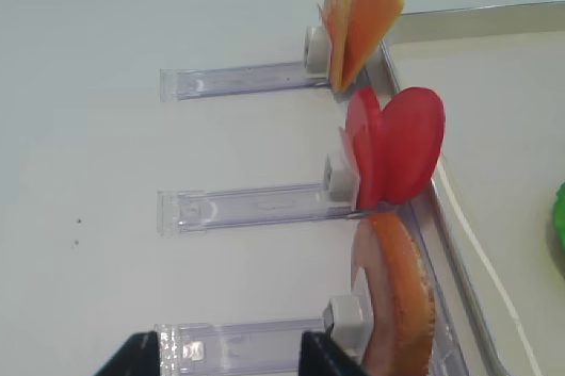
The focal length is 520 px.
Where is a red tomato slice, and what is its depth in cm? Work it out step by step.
Position in the image: (414, 114)
Edges: (413, 87), (414, 196)
Size in the image = √((414 − 413)² + (196 − 87)²) = 109 px
Actual size ≈ 7.2 cm
Depth = focal length × actual size / size in the image = 520 × 7.2 / 109 = 34.3 cm
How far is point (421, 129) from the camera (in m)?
0.328
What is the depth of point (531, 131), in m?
0.415
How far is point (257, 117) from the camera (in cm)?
45.0
